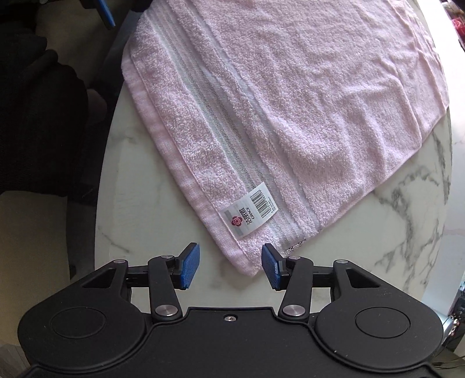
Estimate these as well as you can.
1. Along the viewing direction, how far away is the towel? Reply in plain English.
It's 7.5 inches away.
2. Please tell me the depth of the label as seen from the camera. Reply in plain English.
About 7.3 inches.
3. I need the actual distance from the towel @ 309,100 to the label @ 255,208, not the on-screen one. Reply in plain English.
4.7 inches
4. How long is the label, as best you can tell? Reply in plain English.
It measures roughly 1.8 inches.
